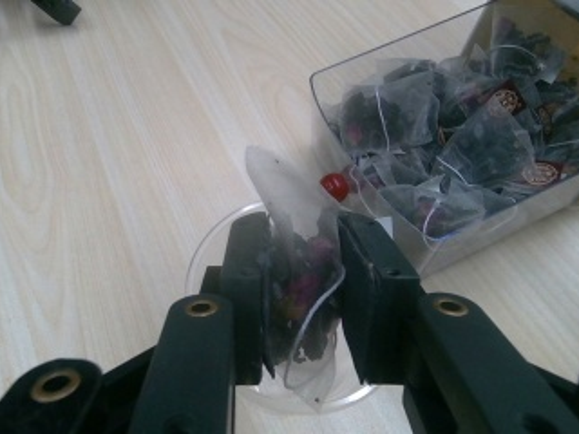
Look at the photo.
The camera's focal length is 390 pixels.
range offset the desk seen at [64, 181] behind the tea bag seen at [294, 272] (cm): 15.5
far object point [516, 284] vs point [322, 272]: point [516, 284]
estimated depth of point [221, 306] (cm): 7.0
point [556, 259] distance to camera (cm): 25.1
